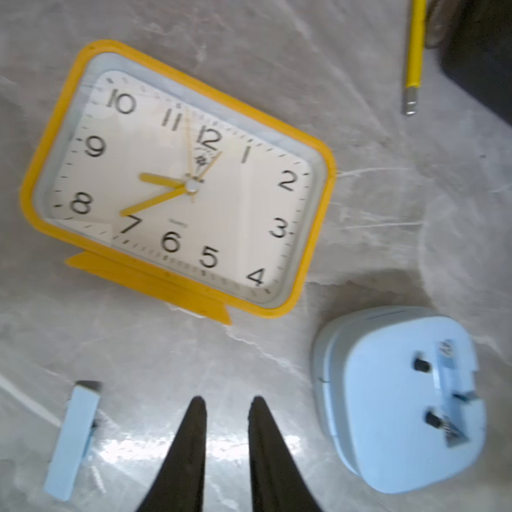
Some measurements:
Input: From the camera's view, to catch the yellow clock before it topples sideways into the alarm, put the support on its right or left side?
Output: Right.
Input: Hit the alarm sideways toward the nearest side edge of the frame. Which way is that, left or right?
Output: Right.
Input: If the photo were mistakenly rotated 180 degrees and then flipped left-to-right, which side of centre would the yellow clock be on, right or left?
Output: Left.
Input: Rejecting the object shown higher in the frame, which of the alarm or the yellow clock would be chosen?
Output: The alarm.
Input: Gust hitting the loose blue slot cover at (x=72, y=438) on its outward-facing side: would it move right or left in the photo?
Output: Right.
